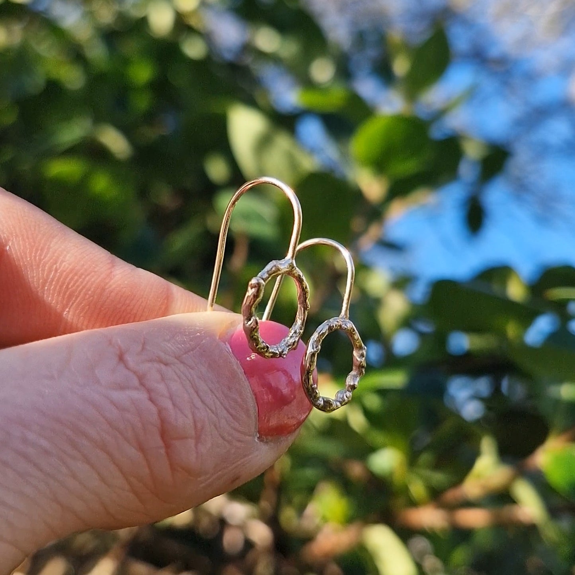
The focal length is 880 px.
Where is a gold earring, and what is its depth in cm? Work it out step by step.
Pixel: (264, 277)
Edges: (259, 178), (271, 357)
Apparent size = sqrt((271 - 259)^2 + (357 - 178)^2) = 179 px
Physical size ≈ 2.1 cm
Depth = focal length * physical size / apparent size = 880 * 2.1 / 179 = 10.3 cm
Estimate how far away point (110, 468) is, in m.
0.10
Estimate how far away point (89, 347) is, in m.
0.10
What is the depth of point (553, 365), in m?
0.12
